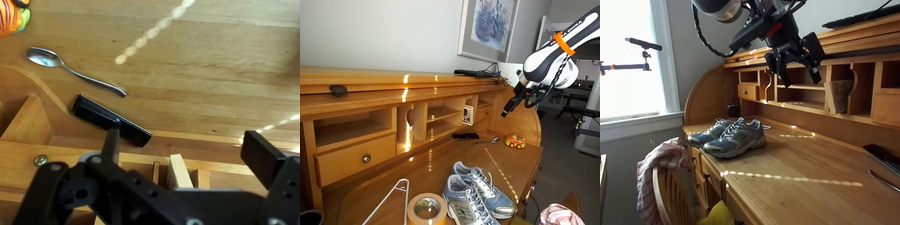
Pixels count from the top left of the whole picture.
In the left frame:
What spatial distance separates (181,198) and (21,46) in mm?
463

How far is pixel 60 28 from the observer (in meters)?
0.40

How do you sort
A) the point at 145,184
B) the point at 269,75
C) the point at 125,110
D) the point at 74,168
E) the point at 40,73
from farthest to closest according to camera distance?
the point at 125,110 > the point at 40,73 > the point at 269,75 > the point at 74,168 > the point at 145,184

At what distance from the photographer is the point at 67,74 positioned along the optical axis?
1.531 feet

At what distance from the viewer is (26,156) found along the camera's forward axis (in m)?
0.36

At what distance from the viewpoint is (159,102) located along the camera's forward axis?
50.3cm

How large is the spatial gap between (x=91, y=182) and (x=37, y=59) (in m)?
0.39

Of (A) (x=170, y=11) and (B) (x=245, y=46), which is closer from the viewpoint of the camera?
(A) (x=170, y=11)

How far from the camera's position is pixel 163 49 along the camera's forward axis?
411 millimetres

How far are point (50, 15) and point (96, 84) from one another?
0.15 meters

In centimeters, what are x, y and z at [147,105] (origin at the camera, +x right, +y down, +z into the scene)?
(-0.6, -1.6, 51.1)

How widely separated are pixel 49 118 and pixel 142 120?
227 mm

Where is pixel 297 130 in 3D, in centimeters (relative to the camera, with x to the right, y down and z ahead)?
(32.2, 4.1, 52.5)

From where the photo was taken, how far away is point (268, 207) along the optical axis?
78 mm

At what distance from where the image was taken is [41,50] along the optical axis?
0.42m

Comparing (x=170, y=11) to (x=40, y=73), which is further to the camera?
(x=40, y=73)

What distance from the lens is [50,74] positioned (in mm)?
470
